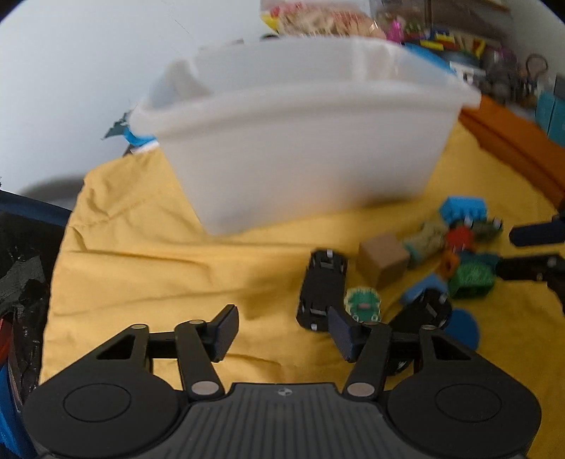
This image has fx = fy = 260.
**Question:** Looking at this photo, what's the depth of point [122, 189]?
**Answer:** 11.5 inches

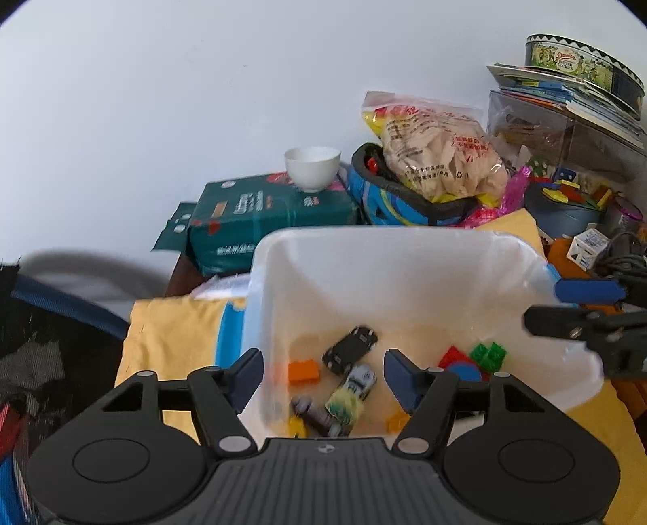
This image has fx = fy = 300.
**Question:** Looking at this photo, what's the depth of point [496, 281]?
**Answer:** 11.5 inches

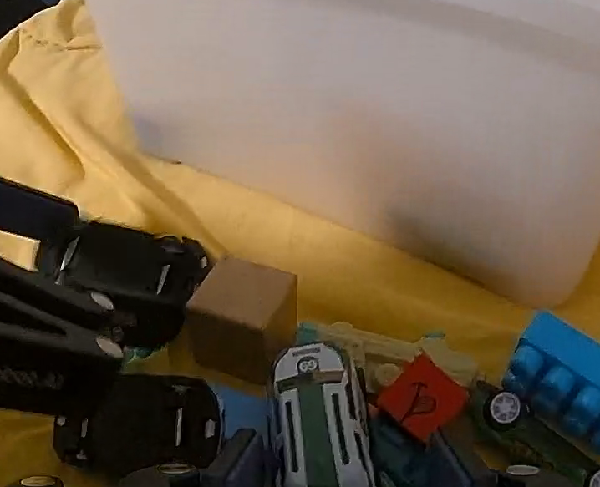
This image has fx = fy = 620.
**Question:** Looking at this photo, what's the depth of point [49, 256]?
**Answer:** 8.7 inches

